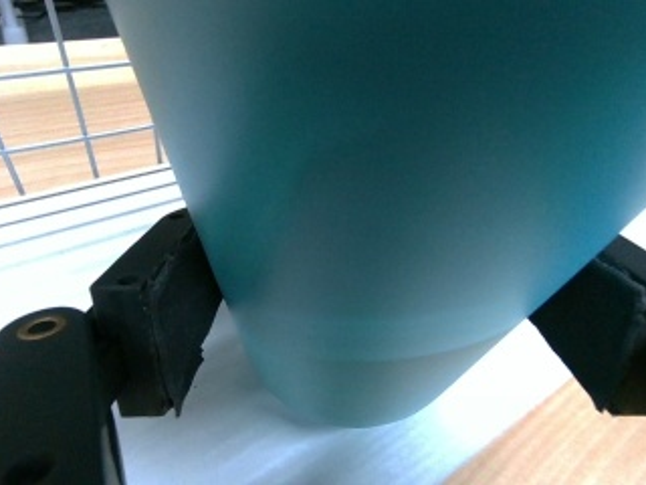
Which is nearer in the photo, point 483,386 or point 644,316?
point 644,316

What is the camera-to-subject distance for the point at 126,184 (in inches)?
7.35

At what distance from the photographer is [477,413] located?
147 millimetres

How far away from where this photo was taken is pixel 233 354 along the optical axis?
0.15 m

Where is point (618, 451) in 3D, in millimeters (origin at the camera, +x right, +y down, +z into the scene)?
(101, 71, 144)

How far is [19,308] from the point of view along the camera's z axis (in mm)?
143

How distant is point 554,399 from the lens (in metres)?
0.15

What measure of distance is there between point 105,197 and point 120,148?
0.04 meters

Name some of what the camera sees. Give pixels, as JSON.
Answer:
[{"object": "cup", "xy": [418, 190]}]

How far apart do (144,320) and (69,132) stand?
185 millimetres

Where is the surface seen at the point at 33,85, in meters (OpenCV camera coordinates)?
(-0.155, -0.084, 0.240)

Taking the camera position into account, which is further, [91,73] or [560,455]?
[91,73]

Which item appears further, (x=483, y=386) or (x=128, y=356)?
(x=483, y=386)

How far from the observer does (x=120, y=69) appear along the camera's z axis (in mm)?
263

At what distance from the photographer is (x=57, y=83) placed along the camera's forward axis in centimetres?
24.4

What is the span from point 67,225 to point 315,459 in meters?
0.12

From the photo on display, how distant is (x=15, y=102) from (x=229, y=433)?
0.20 meters

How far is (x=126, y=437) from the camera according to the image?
127mm
